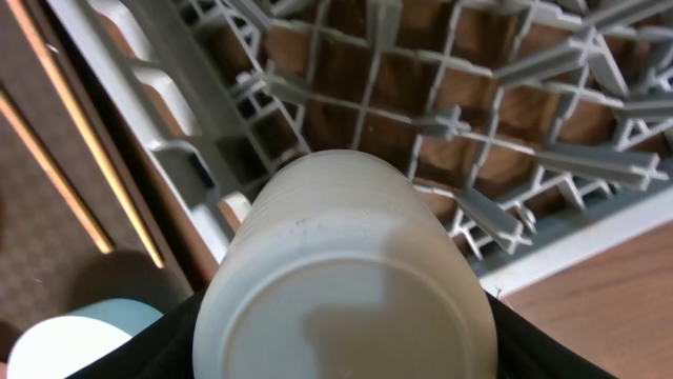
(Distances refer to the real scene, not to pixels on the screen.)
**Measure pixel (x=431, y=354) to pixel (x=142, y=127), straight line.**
13.1 centimeters.

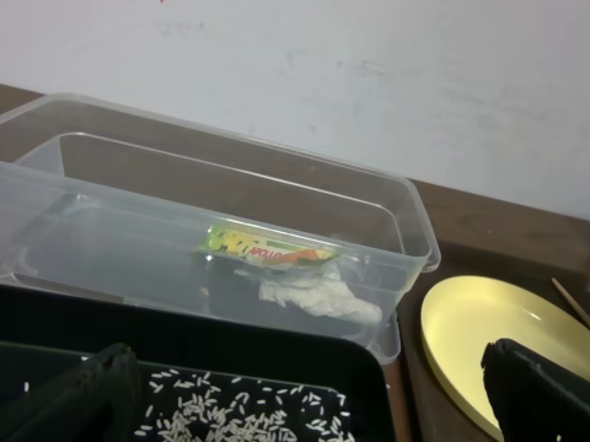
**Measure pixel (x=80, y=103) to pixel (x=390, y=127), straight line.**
39.8 centimeters.

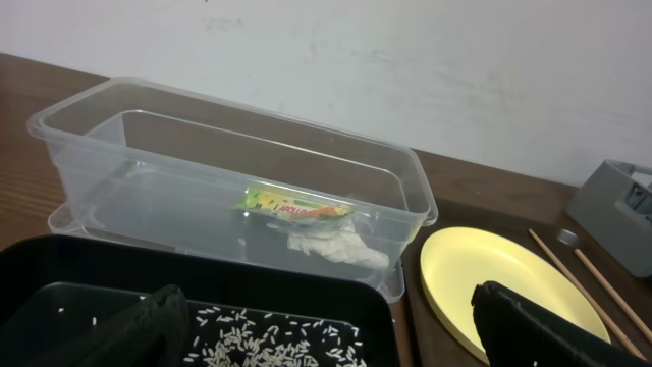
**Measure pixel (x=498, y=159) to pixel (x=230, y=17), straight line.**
53.7 centimeters.

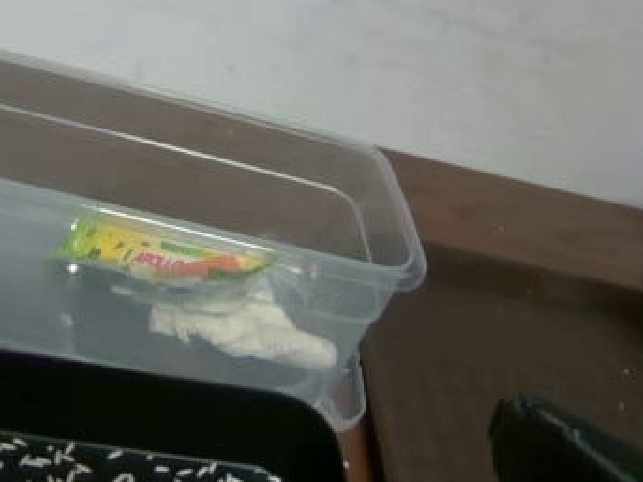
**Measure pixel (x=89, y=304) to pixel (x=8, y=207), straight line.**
6.1 centimeters.

